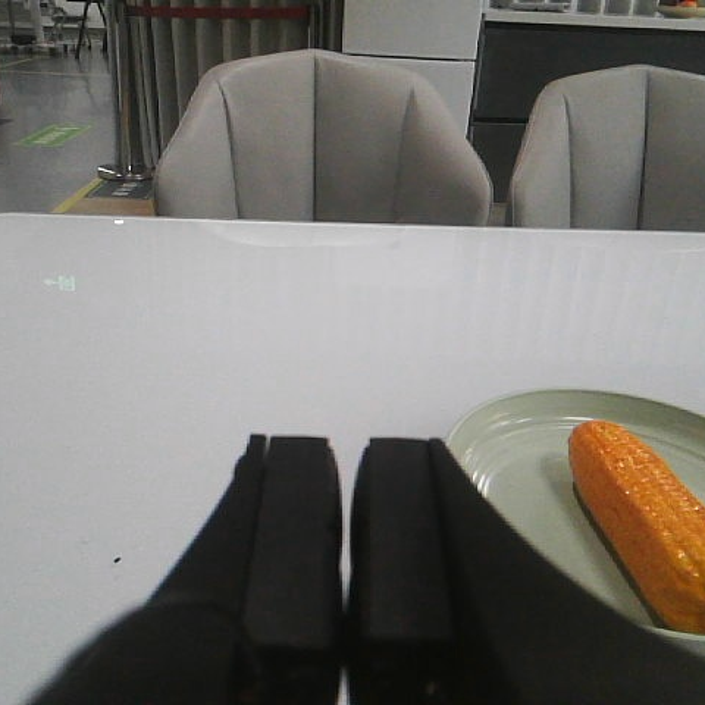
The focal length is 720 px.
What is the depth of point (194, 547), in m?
0.08
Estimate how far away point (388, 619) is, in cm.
7.6
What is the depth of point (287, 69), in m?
1.09
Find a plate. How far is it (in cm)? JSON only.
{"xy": [508, 444], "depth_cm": 42.9}
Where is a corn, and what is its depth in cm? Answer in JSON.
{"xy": [691, 569], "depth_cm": 29.9}
